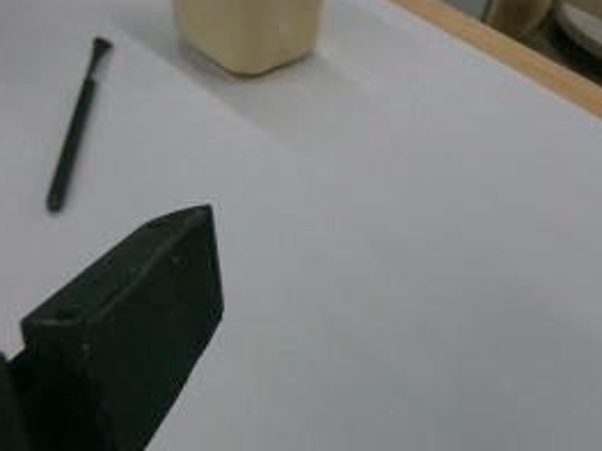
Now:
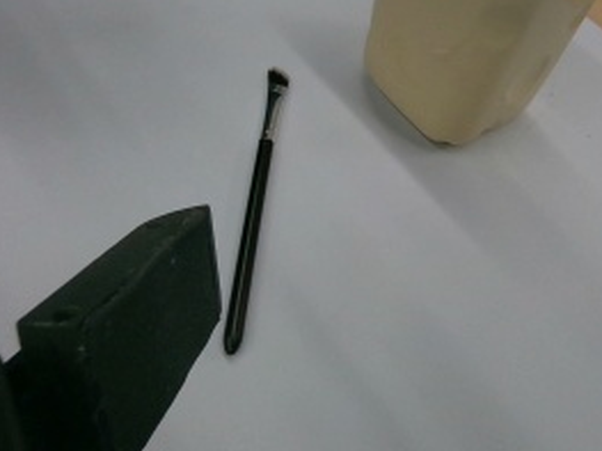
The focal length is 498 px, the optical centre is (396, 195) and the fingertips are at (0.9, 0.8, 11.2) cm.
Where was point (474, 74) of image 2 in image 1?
[241, 3]
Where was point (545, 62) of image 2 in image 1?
out of view
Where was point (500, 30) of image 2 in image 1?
out of view
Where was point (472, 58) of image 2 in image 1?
out of view
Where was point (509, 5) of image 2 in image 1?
out of view
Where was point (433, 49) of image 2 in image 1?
out of view
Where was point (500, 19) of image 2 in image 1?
out of view
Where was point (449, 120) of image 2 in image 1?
[242, 53]
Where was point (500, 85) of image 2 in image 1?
[266, 13]
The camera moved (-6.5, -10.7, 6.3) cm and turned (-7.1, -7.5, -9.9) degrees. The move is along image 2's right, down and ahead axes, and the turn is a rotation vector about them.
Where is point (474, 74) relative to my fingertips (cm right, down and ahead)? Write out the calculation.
Same point in image 1: (241, 3)
Lens distortion: small
Corrected for the turn = (241, 3) rotated by (7.1, 7.5, 9.9) degrees = (344, -85)
Shift in y = -85 - 74 = -159 px
Pixels from centre = -85 - 195 = -280 px
Depth = (focal length × move down - pixels from centre × move ahead) / shift = (498 × (-10.7) - (-280) × 6.3) / (-159) = (-5328.6 - (-1764)) / (-159) = -3564.6 / (-159) = 22.4 cm
Right of the camera = (x - centre x) × depth / focal length = (474 - 396) × 22.4 / 498 = 3.5 cm
Down from the camera = (y - centre y) × depth / focal length = (74 - 195) × 22.4 / 498 = -5.4 cm
Offset = (right, down, depth) - fingertips = (3.5, -5.4, 22.4) - (0.9, 0.8, 11.2) = (2.6, -6.2, 11.2) cm
Would the fingertips close on that exact spot? no
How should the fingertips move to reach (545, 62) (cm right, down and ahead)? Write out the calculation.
Same point in image 1: out of view, so can't triangulate
Depth ≈ 24.5 cm
Right of the camera = (x - centre x) × depth / focal length = (545 - 396) × 24.5 / 498 = 7.3 cm
Down from the camera = (y - centre y) × depth / focal length = (62 - 195) × 24.5 / 498 = -6.5 cm
Offset = (right, down, depth) - fingertips = (7.3, -6.5, 24.5) - (0.9, 0.8, 11.2) = (6.4, -7.3, 13.3) cm
Would the fingertips close on that exact spot? no
